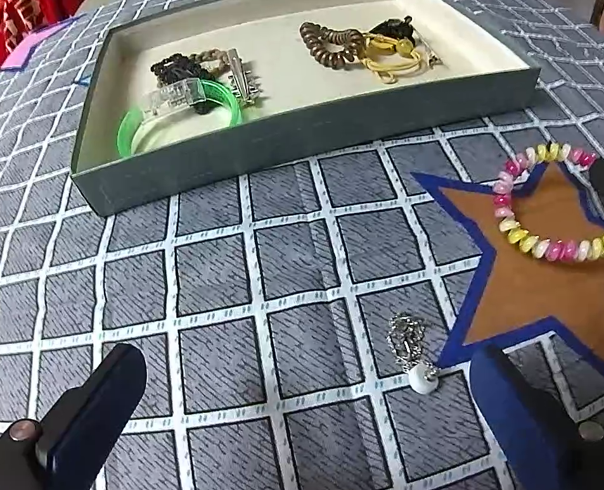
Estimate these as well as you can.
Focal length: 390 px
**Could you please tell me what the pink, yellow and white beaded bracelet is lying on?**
A brown star shape with blue edges

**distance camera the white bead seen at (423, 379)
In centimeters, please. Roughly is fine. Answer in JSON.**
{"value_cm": 14}

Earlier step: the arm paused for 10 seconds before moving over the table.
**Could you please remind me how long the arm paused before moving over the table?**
The arm paused for 10 seconds.

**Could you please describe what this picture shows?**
A gripper is held above a grey checked cloth with several pieces of jewellery set out on it, some of them in a shallow open box.

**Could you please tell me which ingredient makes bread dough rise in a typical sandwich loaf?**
Yeast

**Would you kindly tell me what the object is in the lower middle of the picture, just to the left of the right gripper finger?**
It is a small silver-coloured chain with a white piece attached.

